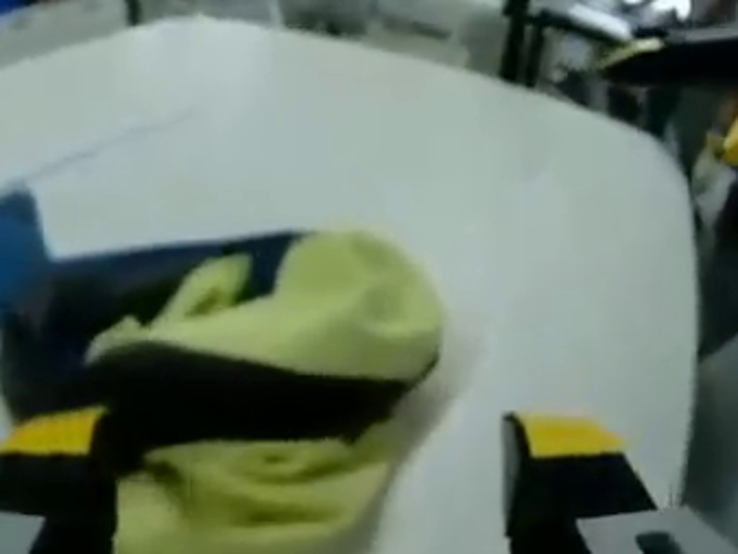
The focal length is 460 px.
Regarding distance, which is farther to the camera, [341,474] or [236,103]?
[236,103]

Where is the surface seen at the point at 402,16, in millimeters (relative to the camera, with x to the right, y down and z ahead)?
(457, -2899, 4638)

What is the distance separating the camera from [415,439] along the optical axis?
0.727 ft

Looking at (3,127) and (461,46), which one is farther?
(461,46)

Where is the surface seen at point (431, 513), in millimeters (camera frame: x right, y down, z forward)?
(31, 108, 191)

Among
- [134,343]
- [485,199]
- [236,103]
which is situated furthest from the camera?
[236,103]

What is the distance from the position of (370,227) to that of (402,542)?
0.235m

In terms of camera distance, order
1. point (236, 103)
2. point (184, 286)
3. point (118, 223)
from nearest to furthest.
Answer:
point (184, 286)
point (118, 223)
point (236, 103)

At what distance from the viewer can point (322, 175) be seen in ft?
1.358

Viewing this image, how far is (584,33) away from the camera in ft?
2.160

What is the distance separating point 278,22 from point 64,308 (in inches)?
94.68

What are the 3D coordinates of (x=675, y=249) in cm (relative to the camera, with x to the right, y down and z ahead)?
(30.1, -1.6, 38.2)

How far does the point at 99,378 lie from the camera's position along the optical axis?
0.525 feet

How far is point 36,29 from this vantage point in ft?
5.012

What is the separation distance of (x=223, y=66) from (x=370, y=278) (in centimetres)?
61.4

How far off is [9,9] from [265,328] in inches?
97.49

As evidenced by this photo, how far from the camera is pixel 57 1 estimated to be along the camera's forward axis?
5.205ft

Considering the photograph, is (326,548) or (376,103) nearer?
(326,548)

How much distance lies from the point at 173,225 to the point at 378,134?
0.260 m

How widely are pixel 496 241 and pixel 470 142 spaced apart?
18.9cm

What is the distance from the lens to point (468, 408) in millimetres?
238

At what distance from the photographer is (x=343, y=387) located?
182mm

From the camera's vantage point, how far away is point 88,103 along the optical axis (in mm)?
511
